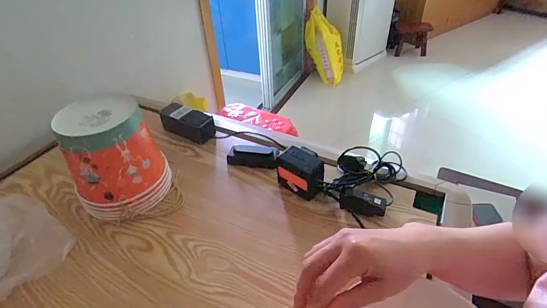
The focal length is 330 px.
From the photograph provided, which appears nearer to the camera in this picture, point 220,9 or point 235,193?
point 235,193

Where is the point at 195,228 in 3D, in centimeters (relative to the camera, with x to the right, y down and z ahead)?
(-13.1, 12.5, 55.4)

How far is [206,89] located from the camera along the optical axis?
4.645 feet

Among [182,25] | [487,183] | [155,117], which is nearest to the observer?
[155,117]

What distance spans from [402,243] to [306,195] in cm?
29.0

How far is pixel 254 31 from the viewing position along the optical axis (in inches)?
92.74

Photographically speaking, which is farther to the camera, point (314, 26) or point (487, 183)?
point (314, 26)

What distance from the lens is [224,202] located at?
59.6 cm

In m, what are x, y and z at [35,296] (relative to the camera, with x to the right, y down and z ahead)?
(-0.339, 0.202, 0.468)

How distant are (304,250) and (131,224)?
298 millimetres

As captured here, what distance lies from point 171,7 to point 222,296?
108.9 cm

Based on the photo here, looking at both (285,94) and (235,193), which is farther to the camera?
(285,94)

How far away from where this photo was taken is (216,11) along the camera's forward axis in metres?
2.449

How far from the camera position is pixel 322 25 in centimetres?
212.0

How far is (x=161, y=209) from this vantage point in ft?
1.923

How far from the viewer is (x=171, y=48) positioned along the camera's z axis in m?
1.282

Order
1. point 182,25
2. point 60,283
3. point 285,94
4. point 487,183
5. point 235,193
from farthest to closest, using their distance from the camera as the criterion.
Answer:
point 285,94 > point 182,25 > point 487,183 > point 235,193 > point 60,283

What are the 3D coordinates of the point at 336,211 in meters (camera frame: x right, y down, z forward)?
(0.109, 0.099, 0.569)

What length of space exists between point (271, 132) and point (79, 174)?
1.295 ft

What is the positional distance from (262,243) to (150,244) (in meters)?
0.181

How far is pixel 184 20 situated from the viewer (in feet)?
4.090

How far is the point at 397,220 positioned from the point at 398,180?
114 mm

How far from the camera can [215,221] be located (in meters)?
0.565
